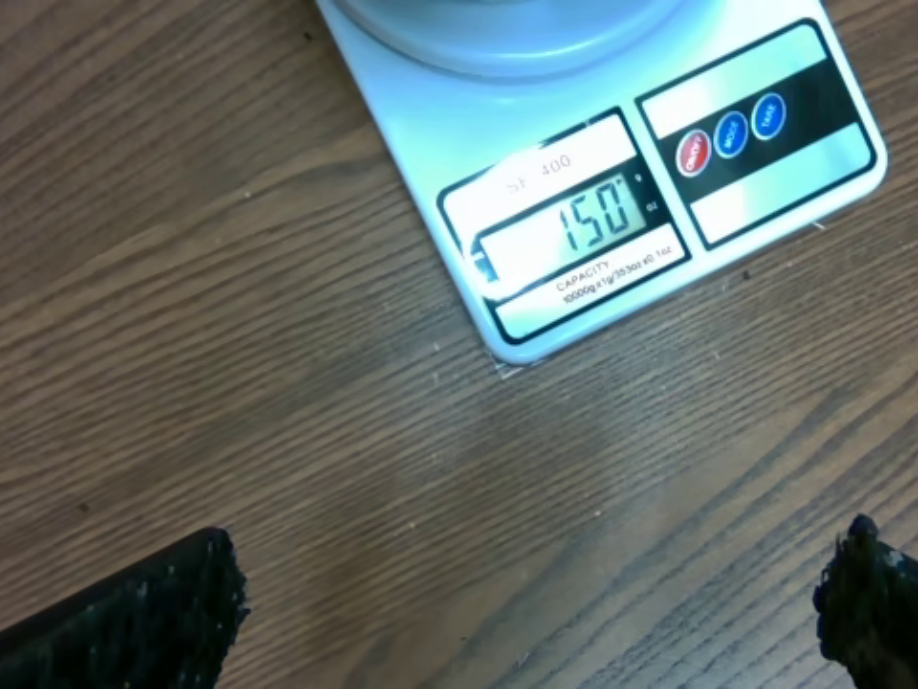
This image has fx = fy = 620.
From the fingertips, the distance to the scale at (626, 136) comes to 15.3 cm.
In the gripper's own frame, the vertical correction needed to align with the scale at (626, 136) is 4.4 cm up.
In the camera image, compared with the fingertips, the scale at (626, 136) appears higher.
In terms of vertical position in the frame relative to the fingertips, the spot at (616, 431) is further up.
